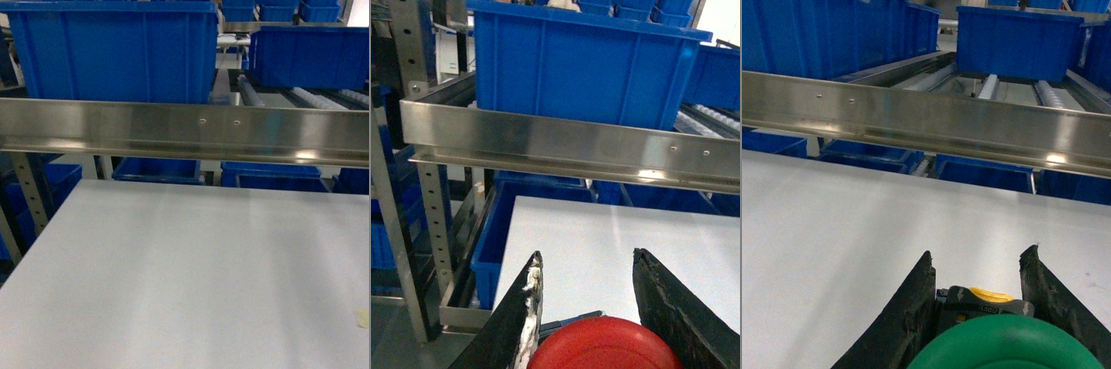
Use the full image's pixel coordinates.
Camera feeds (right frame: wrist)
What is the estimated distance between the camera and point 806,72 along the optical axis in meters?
0.532

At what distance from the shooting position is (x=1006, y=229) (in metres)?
0.498

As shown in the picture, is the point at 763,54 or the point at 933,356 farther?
the point at 763,54

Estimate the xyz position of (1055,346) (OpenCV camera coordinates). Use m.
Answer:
(0.031, 0.038, 0.070)

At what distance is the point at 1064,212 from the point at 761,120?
0.575 meters

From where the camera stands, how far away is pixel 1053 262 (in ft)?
1.459

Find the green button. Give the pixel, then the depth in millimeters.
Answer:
[1006, 341], 60 millimeters

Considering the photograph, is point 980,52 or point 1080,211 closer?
point 1080,211

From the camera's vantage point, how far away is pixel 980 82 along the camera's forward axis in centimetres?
95.7

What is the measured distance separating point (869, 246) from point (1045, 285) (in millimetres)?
416

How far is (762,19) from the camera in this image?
50.5cm

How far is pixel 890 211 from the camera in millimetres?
533

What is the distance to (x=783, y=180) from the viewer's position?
0.602 meters

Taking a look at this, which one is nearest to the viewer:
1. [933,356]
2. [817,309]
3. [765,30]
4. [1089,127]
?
[933,356]

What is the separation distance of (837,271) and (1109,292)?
377 mm

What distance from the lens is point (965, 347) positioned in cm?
6.0

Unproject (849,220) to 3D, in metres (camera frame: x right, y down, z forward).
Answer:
(-0.124, 0.060, 0.513)

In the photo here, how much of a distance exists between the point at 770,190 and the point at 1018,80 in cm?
74.1
